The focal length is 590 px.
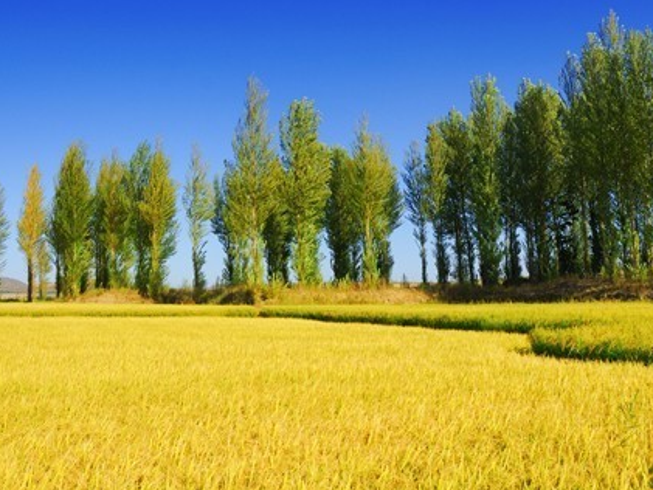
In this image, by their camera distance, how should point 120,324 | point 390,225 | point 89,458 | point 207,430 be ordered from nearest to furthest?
point 89,458 → point 207,430 → point 120,324 → point 390,225

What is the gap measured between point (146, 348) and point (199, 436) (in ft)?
23.6

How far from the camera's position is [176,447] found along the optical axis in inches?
155

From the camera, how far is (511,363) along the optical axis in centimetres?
828

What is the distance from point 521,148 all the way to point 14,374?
114 feet

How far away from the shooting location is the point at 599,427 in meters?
4.56

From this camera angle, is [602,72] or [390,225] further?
[390,225]

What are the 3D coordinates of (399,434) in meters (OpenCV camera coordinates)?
(0.54, 1.39, 4.39)

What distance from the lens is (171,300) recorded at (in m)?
42.3

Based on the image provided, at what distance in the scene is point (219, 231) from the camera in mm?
49524

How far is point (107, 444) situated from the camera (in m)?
4.13

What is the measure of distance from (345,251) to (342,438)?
4107cm

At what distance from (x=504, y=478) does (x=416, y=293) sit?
32.4 metres

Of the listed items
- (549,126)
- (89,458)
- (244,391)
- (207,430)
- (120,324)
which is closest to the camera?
(89,458)

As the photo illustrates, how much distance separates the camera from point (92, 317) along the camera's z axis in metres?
25.0

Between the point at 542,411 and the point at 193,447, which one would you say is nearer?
the point at 193,447

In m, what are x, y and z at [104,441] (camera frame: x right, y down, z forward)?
(-1.55, 1.37, 4.27)

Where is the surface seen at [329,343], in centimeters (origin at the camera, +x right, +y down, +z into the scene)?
(7, 191, 1157)

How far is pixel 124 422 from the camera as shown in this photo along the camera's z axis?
4946 mm

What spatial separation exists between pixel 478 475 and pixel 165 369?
5468mm

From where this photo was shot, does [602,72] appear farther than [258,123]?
No

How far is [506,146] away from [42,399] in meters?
36.2

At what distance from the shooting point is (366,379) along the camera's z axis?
22.8ft
